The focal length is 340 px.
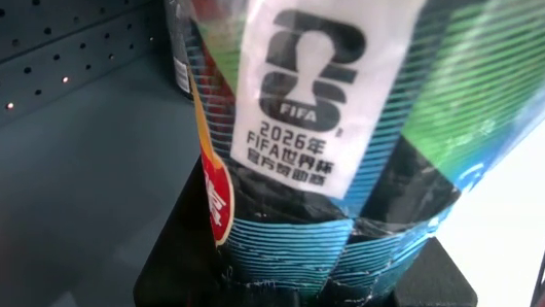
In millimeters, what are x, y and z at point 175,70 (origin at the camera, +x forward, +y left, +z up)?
(320, 93, 80)

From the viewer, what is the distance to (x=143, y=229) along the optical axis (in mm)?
243

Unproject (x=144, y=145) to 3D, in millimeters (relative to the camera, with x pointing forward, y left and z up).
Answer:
(287, 110, 7)

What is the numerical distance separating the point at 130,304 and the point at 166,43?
269 mm

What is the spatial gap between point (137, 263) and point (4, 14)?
0.20 meters

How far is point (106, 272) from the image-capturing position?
0.719 feet

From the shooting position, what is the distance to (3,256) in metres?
0.21

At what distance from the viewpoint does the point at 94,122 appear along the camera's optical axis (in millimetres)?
289

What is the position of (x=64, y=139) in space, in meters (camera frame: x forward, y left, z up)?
(0.271, 0.172, 0.012)

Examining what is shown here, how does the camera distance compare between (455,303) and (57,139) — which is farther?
(57,139)

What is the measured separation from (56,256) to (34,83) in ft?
0.48

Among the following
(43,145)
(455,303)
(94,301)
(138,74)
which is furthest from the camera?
(138,74)

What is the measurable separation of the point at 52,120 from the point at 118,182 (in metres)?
0.09

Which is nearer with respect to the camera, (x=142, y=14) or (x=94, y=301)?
(x=94, y=301)

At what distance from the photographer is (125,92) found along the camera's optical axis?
31.9 cm

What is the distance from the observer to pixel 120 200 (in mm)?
252

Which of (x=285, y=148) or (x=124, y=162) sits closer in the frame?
(x=285, y=148)

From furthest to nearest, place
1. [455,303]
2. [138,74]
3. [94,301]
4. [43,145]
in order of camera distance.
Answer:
1. [138,74]
2. [43,145]
3. [94,301]
4. [455,303]

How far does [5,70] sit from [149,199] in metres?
0.14

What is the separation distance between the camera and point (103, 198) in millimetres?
250

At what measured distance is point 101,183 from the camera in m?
0.26

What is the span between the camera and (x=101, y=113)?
0.972ft

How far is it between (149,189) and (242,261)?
22.0cm
